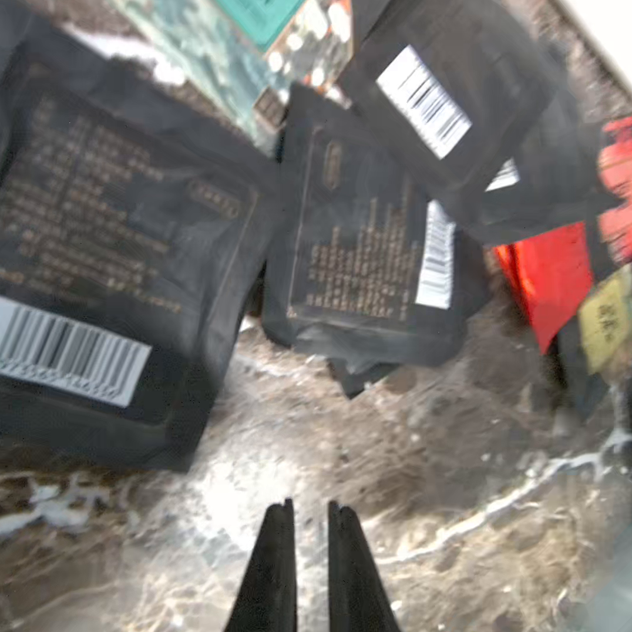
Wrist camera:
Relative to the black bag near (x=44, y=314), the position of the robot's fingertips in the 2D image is lower.
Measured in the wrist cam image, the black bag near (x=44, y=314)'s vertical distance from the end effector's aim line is 1.7 in up.
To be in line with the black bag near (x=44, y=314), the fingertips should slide 2.6 in to the left.
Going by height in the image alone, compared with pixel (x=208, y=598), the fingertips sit higher.
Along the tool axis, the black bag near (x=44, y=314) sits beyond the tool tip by 0.8 in.
